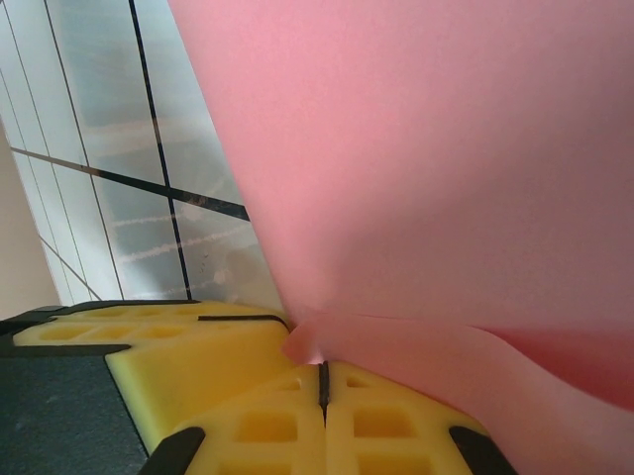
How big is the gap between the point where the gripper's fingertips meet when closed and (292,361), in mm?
10

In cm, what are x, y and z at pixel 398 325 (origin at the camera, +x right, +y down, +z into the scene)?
(1.5, 1.6, 7.3)

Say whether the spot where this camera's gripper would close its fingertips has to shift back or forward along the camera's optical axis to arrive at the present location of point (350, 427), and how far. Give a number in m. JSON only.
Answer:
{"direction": "back", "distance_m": 0.029}

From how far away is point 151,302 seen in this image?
0.123m

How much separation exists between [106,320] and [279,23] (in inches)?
3.25

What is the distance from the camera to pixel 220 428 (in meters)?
0.064

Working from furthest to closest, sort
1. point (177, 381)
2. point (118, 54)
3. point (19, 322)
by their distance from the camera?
point (118, 54), point (19, 322), point (177, 381)

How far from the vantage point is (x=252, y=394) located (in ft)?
0.245

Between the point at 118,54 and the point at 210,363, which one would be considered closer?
the point at 210,363

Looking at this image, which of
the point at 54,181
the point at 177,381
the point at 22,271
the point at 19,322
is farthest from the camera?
the point at 22,271

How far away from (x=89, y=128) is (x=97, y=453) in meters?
0.159

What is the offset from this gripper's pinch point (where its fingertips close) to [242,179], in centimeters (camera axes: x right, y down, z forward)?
(-2.1, -5.0, 0.5)

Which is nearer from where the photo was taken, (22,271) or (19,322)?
(19,322)

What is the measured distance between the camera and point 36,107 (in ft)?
0.854

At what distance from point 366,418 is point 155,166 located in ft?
0.367

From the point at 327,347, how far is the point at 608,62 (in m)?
0.070

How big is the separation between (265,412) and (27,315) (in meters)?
0.084

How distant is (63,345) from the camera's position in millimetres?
80

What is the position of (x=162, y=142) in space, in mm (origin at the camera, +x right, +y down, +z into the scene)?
(-51, -32, 128)

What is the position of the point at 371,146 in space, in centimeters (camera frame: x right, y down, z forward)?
(0.9, -1.6, 6.6)

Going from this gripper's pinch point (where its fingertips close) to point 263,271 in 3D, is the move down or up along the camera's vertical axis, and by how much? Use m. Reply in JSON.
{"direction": "up", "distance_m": 0.026}

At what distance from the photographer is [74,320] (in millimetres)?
102

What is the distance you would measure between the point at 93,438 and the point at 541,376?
0.080 metres

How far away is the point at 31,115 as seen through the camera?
0.283 m

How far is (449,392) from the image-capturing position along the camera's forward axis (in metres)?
0.069

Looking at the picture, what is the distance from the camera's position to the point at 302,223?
85 mm

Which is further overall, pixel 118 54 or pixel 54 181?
pixel 54 181
